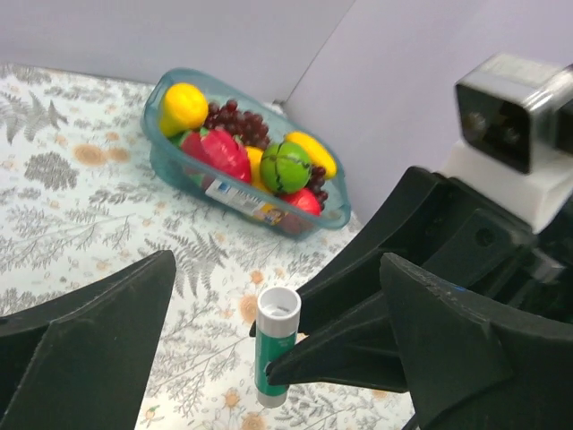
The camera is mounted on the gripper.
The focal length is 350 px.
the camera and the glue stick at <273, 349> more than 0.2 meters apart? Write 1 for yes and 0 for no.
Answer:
0
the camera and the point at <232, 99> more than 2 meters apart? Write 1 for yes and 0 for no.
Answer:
0
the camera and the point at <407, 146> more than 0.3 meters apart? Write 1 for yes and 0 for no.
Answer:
1
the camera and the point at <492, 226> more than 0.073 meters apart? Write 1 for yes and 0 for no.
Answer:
1
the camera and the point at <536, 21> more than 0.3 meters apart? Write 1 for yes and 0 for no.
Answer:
1
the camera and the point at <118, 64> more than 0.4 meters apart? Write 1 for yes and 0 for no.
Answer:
1
